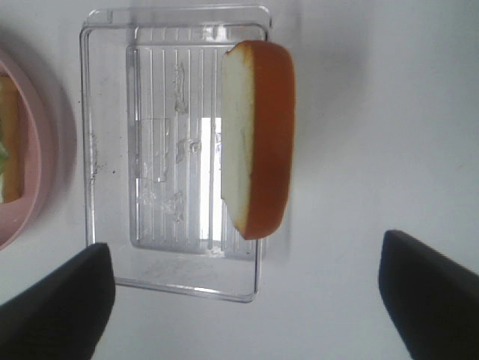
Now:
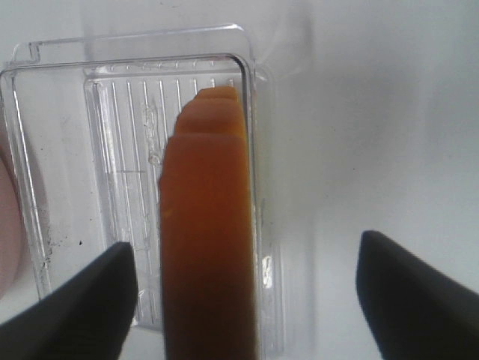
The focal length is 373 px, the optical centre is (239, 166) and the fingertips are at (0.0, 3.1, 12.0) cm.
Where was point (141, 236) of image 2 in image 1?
[160, 170]
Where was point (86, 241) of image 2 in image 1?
[117, 171]
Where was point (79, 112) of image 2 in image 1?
[120, 71]
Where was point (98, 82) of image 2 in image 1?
[138, 49]
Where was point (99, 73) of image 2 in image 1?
[140, 41]
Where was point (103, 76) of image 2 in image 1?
[143, 44]
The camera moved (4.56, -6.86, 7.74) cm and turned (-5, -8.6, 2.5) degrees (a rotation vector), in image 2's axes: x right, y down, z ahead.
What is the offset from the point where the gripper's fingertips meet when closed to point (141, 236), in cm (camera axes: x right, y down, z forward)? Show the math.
In image 1: (160, 170)
Lens distortion: small
Without the rotation = (160, 170) rotated by (5, 8.6, -2.5) degrees = (217, 140)
Shift in y = 140 − 236 = -96 px
Pixels from centre = 140 − 166 = -26 px
Depth = (focal length × move down − pixels from centre × move ahead) / shift = (373 × (-6.86) − (-26) × 7.74) / (-96) = (-2558.78 − (-201.24)) / (-96) = -2357.54 / (-96) = 24.6 cm
Right of the camera = (x − centre x) × depth / focal length = (141 − 239) × 24.6 / 373 = -6.5 cm
Down from the camera = (y − centre y) × depth / focal length = (236 − 166) × 24.6 / 373 = 4.6 cm
Offset = (right, down, depth) − fingertips = (-6.5, 4.6, 24.6) − (0.0, 3.1, 12.0) = (-6.5, 1.5, 12.6) cm
Between the fingers? no
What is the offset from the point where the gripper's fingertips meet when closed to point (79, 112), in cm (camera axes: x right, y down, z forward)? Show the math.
In image 1: (120, 71)
Lens distortion: small
Without the rotation = (120, 71) rotated by (5, 8.6, -2.5) degrees = (172, 44)
Shift in x = 172 − 79 = 93 px
Pixels from centre = 172 − 239 = -67 px
Depth = (focal length × move right − pixels from centre × move ahead) / shift = (373 × 4.56 − (-67) × 7.74) / 93 = (1700.88 − (-518.58)) / 93 = 2219.46 / 93 = 23.9 cm
Right of the camera ≈ -10.1 cm
Down from the camera ≈ -3.4 cm
Offset = (right, down, depth) − fingertips = (-10.1, -3.4, 23.9) − (0.0, 3.1, 12.0) = (-10.1, -6.5, 11.9) cm
Between the fingers? no
